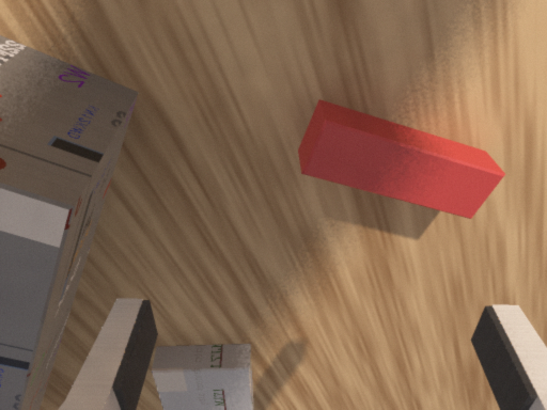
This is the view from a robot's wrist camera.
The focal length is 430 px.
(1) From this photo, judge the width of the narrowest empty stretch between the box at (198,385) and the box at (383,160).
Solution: 12.3cm
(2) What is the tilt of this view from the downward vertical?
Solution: 37 deg
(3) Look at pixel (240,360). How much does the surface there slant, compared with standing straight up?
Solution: 0 deg
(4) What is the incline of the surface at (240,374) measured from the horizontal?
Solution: 2 deg
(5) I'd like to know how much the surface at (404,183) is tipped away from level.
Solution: 0 deg
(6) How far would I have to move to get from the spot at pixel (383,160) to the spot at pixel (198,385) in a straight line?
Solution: 16.2cm
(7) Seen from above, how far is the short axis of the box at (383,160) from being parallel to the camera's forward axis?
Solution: 18 deg
